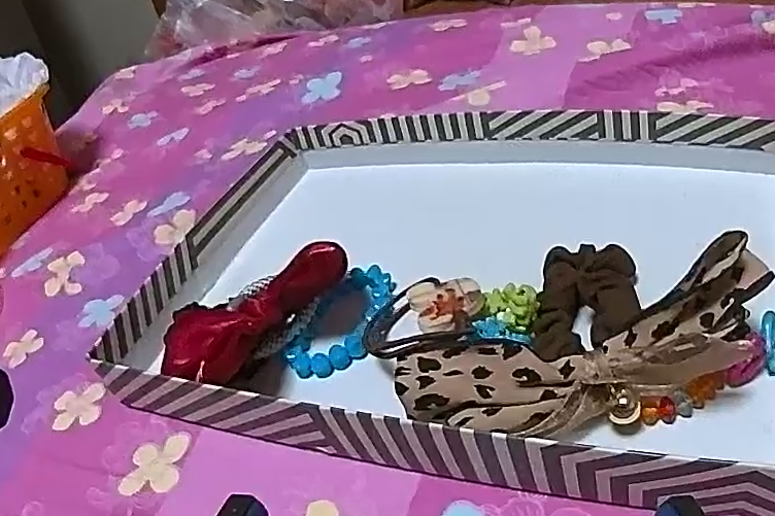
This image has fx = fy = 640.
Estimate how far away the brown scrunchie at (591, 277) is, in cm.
26.9
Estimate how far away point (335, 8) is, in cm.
80.7
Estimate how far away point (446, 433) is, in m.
0.21
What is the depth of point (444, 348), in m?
0.23
